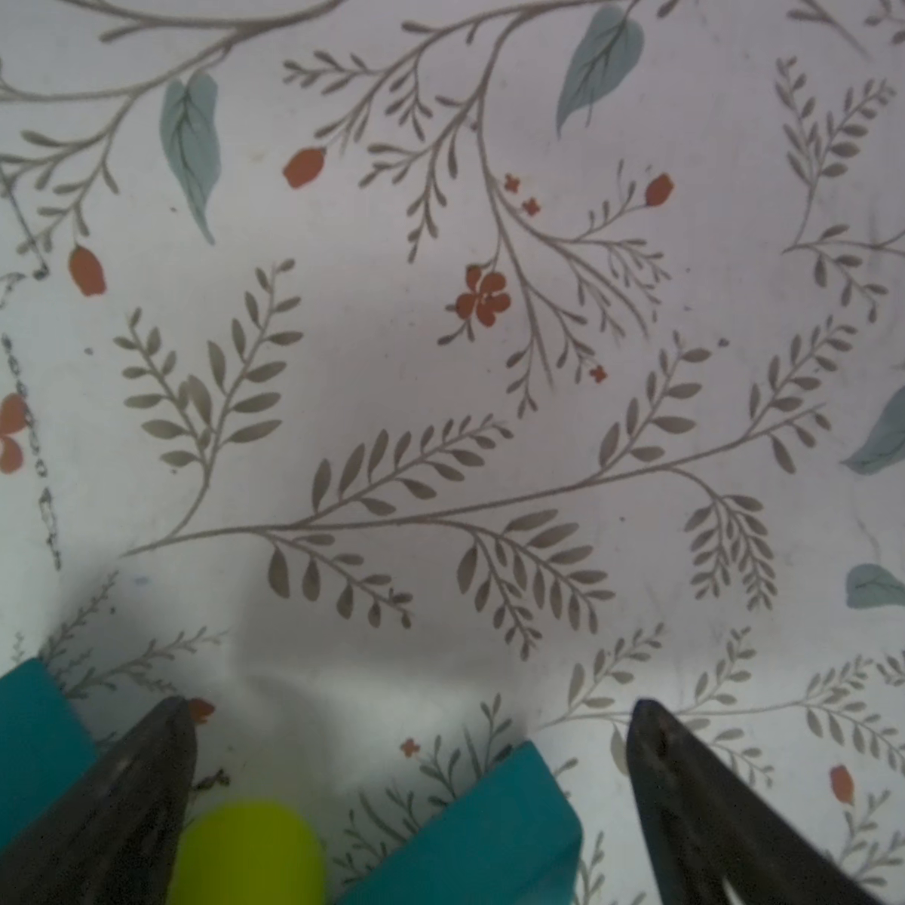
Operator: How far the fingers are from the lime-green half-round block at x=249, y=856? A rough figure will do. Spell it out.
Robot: four centimetres
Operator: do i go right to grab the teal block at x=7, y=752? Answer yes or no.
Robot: no
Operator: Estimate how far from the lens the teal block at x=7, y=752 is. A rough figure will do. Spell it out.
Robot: nine centimetres
